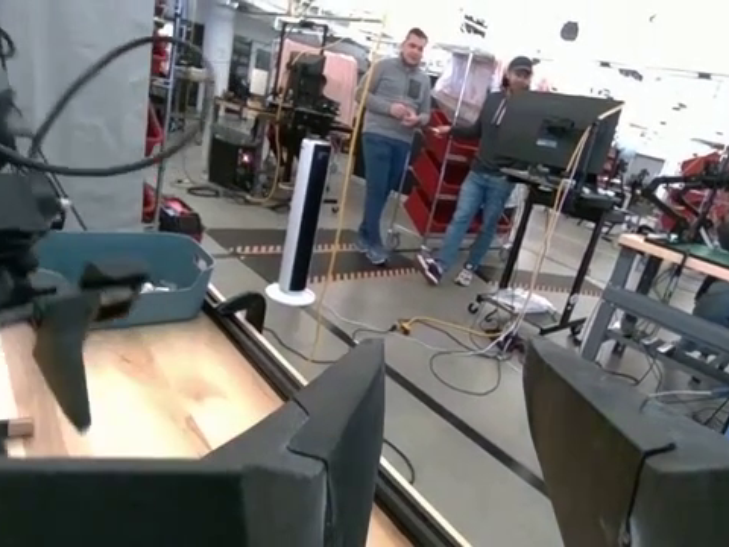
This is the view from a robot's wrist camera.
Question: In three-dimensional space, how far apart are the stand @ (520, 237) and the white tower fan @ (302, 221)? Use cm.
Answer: roughly 152.6cm

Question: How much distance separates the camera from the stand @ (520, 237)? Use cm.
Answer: Looks like 334.0cm.

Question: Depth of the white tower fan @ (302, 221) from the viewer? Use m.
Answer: 2.800m.

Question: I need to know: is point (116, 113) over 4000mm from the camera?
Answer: No.

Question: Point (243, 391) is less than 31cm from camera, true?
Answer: No.

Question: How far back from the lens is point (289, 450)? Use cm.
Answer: That's 6.1cm.

